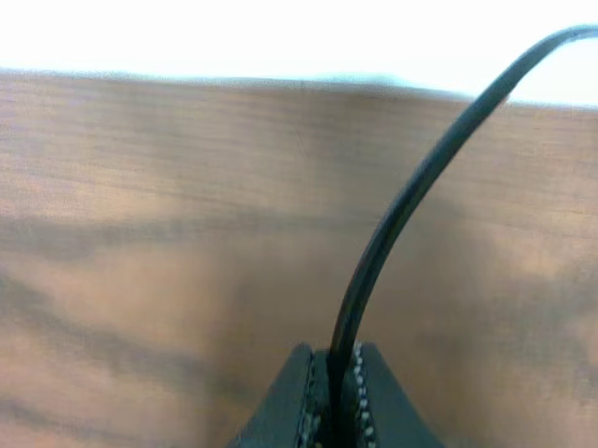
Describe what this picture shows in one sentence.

A thin, curved black cable-like strand rises from dark gripper jaws at the bottom edge, in front of a blurry brown wooden surface with a bright white area along the top.

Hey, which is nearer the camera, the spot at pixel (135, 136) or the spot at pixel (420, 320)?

spot at pixel (420, 320)

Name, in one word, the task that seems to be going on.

Gripping

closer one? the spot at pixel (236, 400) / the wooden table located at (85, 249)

spot at pixel (236, 400)

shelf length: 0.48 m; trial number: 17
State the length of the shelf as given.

0.48 m

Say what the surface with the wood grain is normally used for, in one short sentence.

It is normally used for setting things down and working on.

